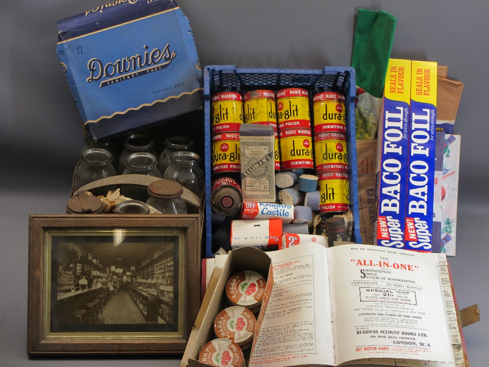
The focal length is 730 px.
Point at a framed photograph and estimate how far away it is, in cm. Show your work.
Position in the image: (112, 283)
Edges: (29, 292), (199, 273)
Apparent size = √((199 − 29)² + (292 − 273)²) = 171 px
True size ≈ 29.0 cm
Depth = focal length × true size ÷ apparent size = 730 × 29.0 ÷ 171 = 123.8 cm
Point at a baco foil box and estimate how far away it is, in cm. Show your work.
Position in the image: (422, 157)
Edges: (419, 250), (425, 62)
Apparent size = √((425 − 419)² + (250 − 62)²) = 188 px
True size ≈ 38.4 cm
Depth = focal length × true size ÷ apparent size = 730 × 38.4 ÷ 188 = 149.1 cm
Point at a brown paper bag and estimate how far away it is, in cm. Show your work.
Position in the image: (366, 187)
Edges: (366, 140), (367, 243)
Apparent size = √((367 − 366)² + (243 − 140)²) = 103 px
True size ≈ 22.1 cm
Depth = focal length × true size ÷ apparent size = 730 × 22.1 ÷ 103 = 156.6 cm
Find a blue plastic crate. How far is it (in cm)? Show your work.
Position in the image: (278, 82)
Edges: (204, 97), (353, 131)
Apparent size = √((353 − 204)² + (131 − 97)²) = 153 px
True size ≈ 31.1 cm
Depth = focal length × true size ÷ apparent size = 730 × 31.1 ÷ 153 = 148.4 cm
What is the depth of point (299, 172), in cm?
146.4
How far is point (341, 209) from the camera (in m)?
1.437
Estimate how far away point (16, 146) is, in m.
1.618
